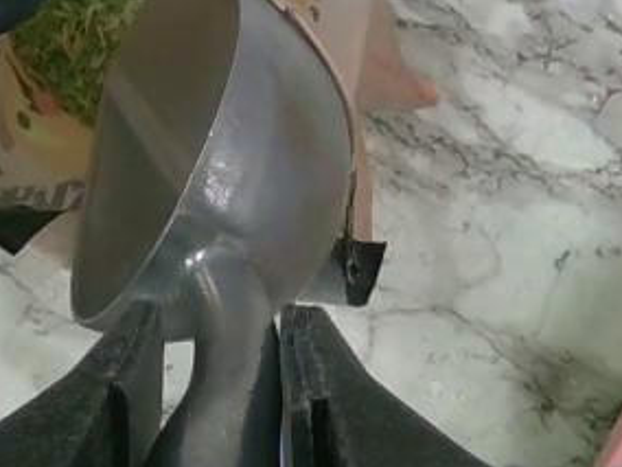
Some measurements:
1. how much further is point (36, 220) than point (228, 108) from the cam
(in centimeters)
About 6.3 cm
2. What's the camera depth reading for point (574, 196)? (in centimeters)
About 39.4 cm
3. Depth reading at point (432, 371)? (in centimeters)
About 41.9 cm
